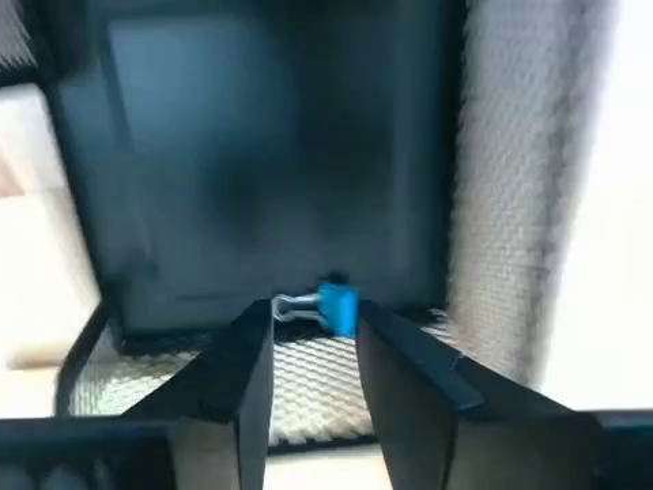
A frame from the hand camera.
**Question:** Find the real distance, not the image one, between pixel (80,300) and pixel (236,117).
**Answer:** Around 2.8 inches.

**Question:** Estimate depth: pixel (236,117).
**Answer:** Somewhere near 4.7 inches.

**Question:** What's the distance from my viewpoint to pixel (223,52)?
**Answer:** Estimated at 4.4 inches.

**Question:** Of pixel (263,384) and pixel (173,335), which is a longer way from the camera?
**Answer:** The more distant is pixel (173,335).

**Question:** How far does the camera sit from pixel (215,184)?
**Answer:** Pixel (215,184) sits about 5.0 inches away.

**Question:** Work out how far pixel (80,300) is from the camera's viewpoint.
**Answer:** I'd estimate 5.1 inches.

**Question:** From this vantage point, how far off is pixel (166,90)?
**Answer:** Around 4.5 inches.

